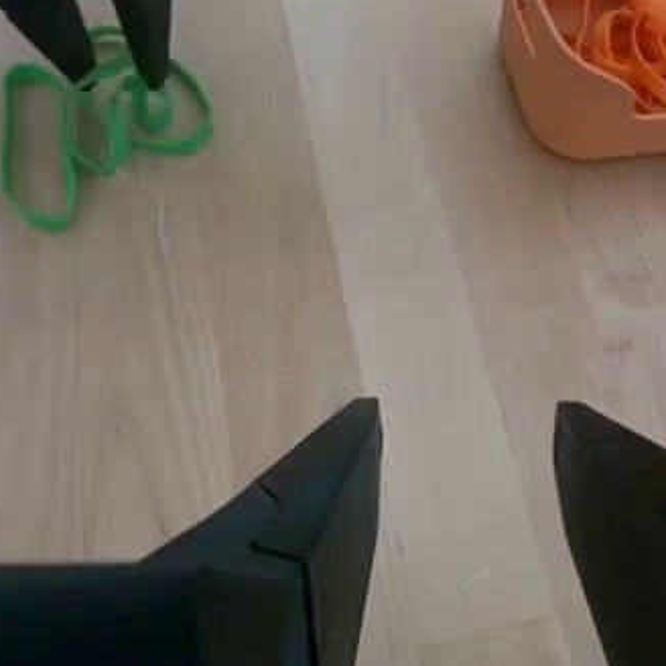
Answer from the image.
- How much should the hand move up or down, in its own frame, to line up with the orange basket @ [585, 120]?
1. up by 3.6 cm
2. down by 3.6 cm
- 1. up by 3.6 cm
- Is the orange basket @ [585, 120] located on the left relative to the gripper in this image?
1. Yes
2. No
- 2. No
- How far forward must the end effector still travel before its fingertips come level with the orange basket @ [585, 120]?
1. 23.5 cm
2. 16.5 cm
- 2. 16.5 cm
